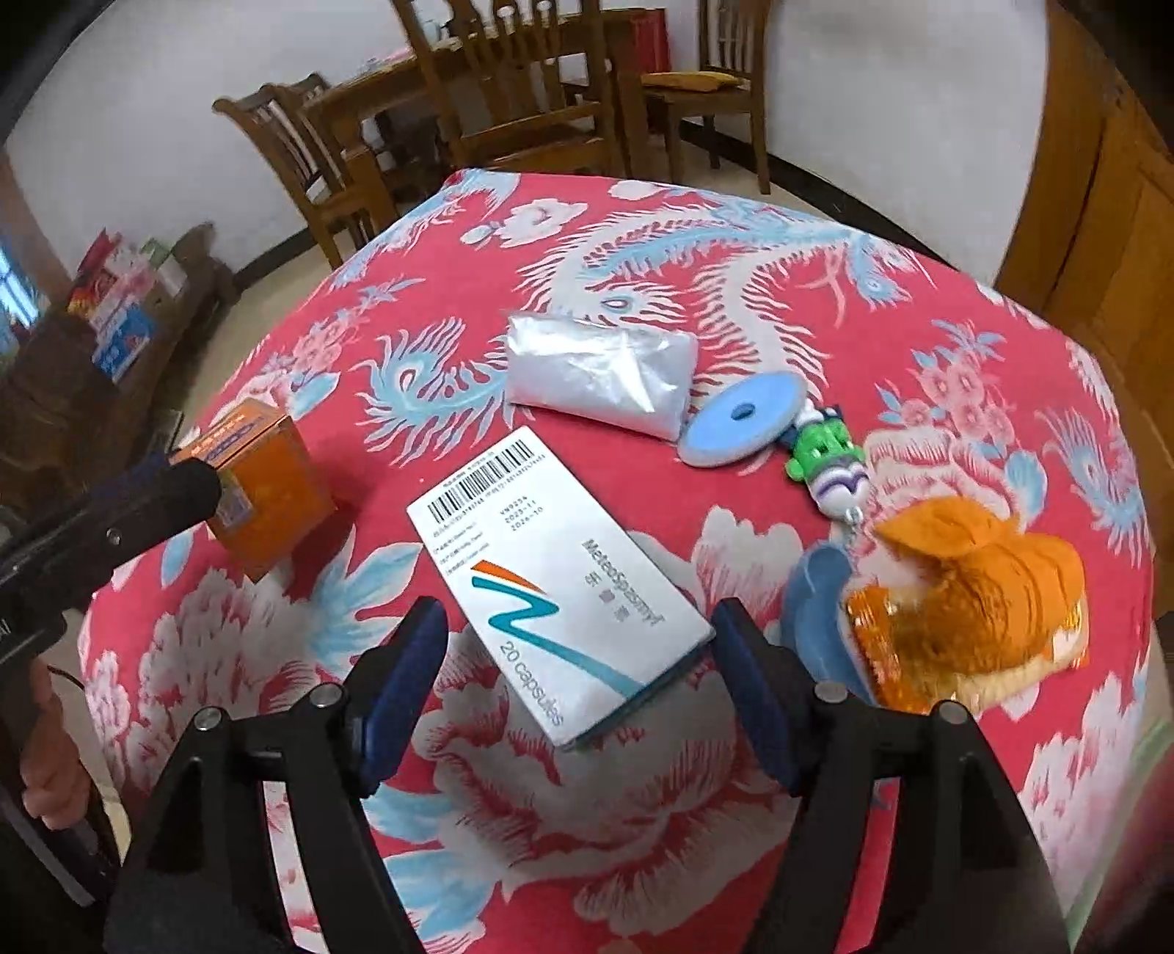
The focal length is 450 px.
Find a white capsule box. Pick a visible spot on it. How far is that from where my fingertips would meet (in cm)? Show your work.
Where the fingertips would meet: at (587, 610), depth ~ 12.9 cm
White capsule box: at (558, 588), depth ~ 11.7 cm
Ahead = object depth - fingertip depth = 11.7 - 12.9 = -1.2 cm
Right of the fingertips ~ -0.8 cm
Down from the fingertips ~ -1.0 cm
Straight-line distance = sqrt(ahead**2 + right**2 + down**2) = sqrt((-1.2)**2 + (-0.8)**2 + (-1.0)**2) = 1.8 cm
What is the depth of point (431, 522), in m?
0.135
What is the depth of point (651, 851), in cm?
9.2
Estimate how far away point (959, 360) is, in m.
0.158
